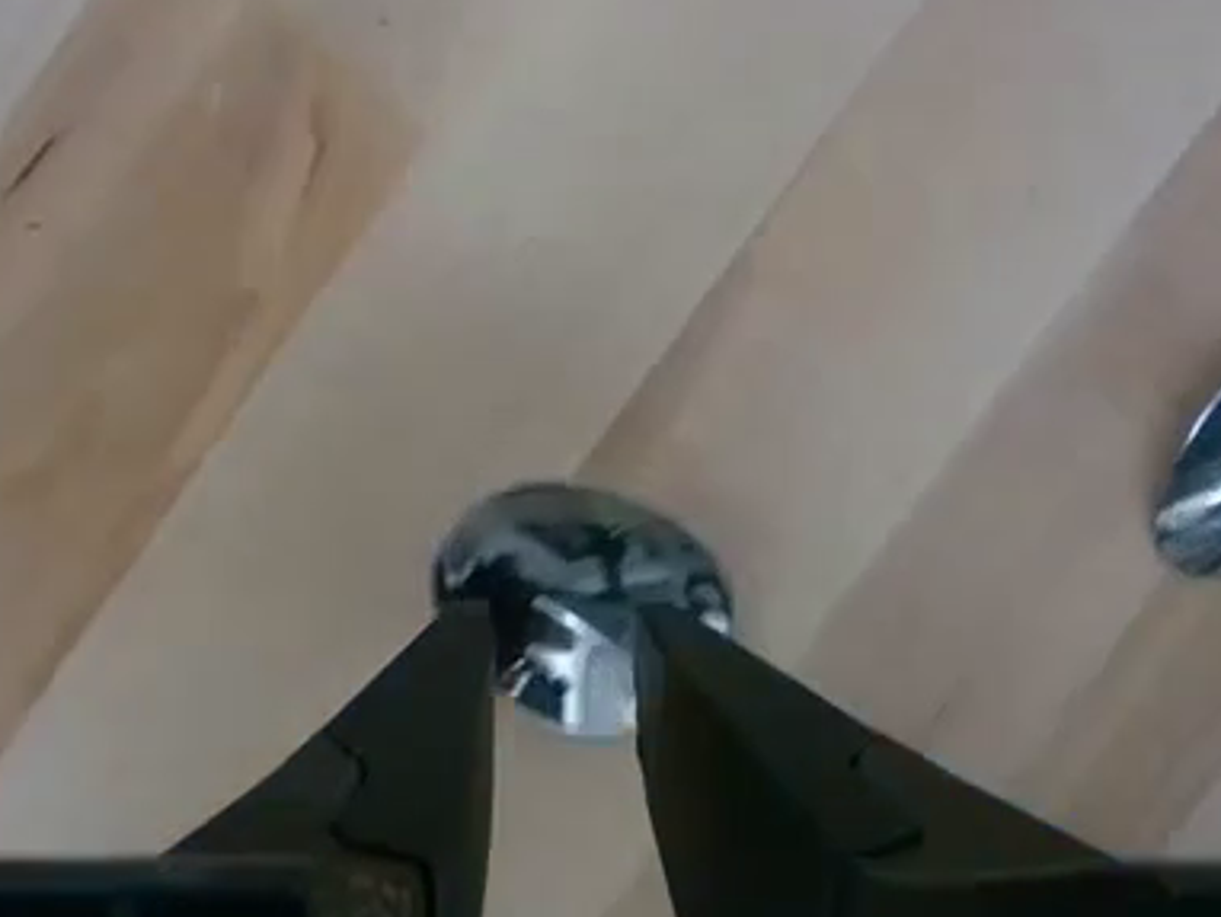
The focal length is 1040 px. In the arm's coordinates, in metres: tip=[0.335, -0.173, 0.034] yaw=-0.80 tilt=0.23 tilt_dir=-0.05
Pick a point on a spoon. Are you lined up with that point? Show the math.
Spoon: at (560, 589)
Spot straight below the gripper: (509, 562)
Gap right in the picture: about 0.007 m
Gap up in the picture: about -0.004 m
Picture right, in the arm's axes = (cos(yaw), sin(yaw)) = (cos(-0.80), sin(-0.80)) = (0.697, -0.717)
Picture up, in the arm's axes = (-sin(yaw), cos(yaw)) = (0.717, 0.697)
Move = gap right * picture right + gap up * picture up = 0.007 * (0.697, -0.717) + (-0.004) * (0.717, 0.697) = (0.002, -0.008) m
Goal = tip + move = (0.335, -0.173) + (0.002, -0.008) = (0.337, -0.181) m
Distance to move = sqrt(0.002^2 + (-0.008)^2) = 0.008 m
Lined up (within 0.02 m)? 0.008 < 0.02, so yes
